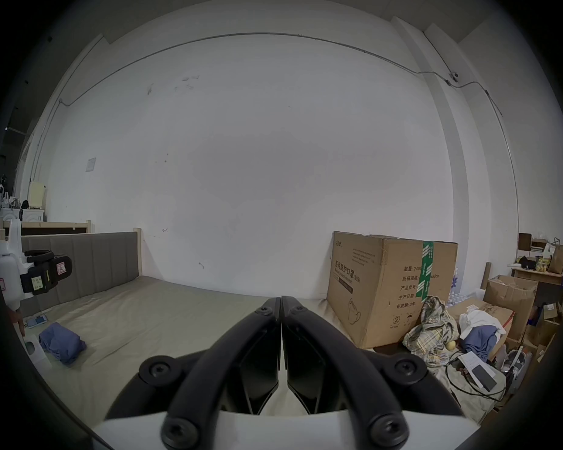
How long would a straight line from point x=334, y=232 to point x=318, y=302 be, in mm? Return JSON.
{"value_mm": 501}
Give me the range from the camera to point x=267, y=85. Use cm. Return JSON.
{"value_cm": 115.5}
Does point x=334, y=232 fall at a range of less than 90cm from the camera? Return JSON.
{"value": false}
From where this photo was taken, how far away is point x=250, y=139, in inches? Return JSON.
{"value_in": 45.5}
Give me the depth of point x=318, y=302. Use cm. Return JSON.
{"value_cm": 109.7}
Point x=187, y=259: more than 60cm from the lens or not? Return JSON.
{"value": true}
